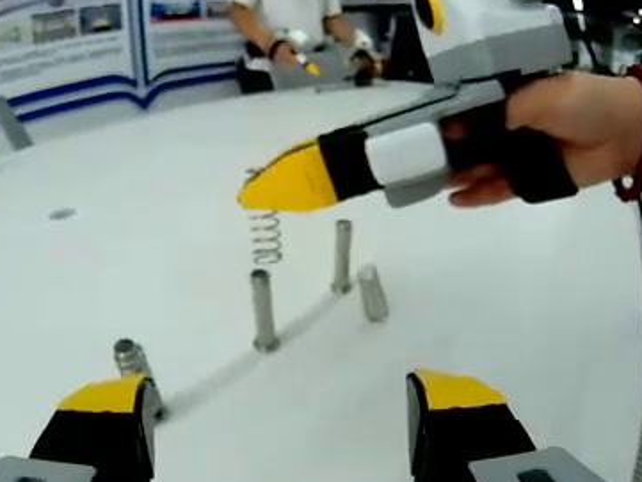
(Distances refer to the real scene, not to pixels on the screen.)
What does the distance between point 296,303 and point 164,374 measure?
0.361ft

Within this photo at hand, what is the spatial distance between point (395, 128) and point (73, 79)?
7.224 ft

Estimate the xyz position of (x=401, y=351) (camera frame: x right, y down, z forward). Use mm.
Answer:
(53, 72, 237)

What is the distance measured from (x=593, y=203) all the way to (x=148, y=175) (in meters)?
0.67

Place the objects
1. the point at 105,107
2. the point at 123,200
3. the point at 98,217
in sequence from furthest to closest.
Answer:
the point at 105,107, the point at 123,200, the point at 98,217

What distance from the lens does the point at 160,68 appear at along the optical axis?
203.0 cm

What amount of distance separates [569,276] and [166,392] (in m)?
0.34

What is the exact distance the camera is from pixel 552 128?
0.15 metres

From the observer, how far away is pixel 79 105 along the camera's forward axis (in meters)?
1.72

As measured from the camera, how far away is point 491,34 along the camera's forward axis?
5.19 inches

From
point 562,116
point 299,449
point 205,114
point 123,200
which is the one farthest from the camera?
point 205,114

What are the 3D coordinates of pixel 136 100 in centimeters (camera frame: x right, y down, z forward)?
(-112.3, -85.2, 199.2)

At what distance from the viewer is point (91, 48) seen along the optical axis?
1.64 metres

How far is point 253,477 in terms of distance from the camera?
0.16m

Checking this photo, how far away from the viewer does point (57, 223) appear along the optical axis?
0.38m

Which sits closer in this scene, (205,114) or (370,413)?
(370,413)

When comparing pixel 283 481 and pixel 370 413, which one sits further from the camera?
pixel 370 413

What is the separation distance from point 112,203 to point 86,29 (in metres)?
1.88

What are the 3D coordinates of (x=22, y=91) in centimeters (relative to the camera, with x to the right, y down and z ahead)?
(-157.3, -76.5, 141.8)

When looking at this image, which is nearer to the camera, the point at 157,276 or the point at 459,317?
the point at 459,317

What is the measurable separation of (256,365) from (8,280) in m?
0.27

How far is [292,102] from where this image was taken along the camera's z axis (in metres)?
1.12

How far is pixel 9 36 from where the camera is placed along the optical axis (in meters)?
1.23
